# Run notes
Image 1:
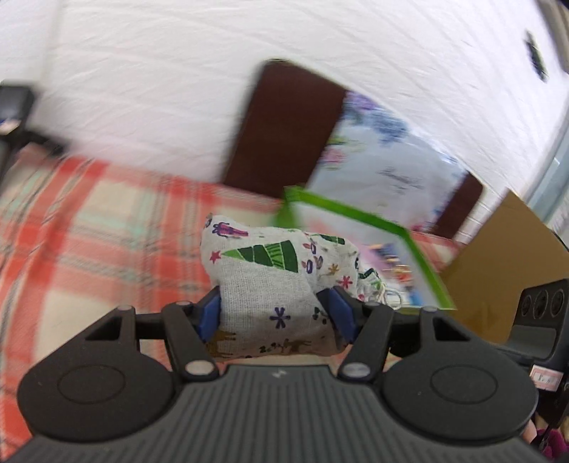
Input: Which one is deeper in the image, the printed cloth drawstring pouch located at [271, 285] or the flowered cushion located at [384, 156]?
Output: the flowered cushion
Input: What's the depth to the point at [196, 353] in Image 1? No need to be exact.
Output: 0.07 meters
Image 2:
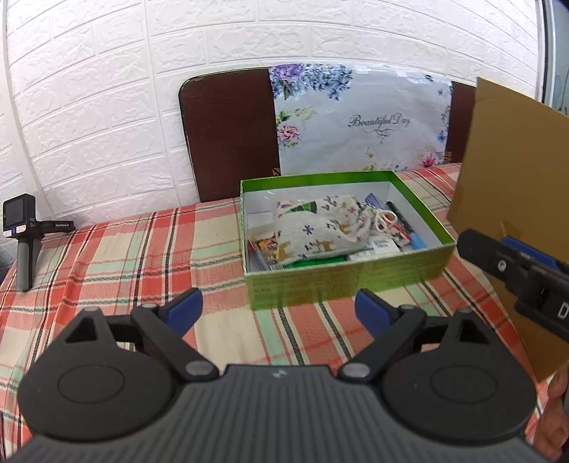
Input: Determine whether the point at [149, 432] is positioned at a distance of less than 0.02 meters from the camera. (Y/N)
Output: N
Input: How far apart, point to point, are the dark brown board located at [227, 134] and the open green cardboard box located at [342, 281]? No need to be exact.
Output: 0.32 meters
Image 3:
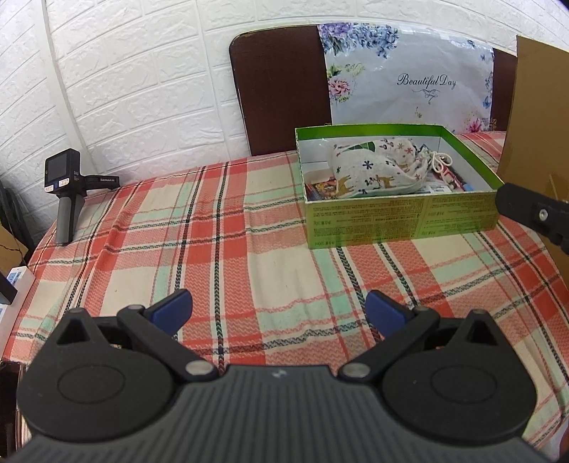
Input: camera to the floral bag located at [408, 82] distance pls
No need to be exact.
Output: 0.43 meters
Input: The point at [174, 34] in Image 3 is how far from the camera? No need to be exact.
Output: 0.35 meters
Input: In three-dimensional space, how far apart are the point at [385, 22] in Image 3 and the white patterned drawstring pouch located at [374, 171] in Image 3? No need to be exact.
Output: 0.36 meters
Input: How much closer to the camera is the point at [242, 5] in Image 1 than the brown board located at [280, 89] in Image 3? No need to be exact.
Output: 0.15 meters
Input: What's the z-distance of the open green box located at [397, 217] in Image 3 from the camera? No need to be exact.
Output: 0.26 meters
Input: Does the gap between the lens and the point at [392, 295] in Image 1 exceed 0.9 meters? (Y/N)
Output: N
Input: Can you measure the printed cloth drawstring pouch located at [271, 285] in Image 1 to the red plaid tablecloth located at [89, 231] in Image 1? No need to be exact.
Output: 0.25 meters
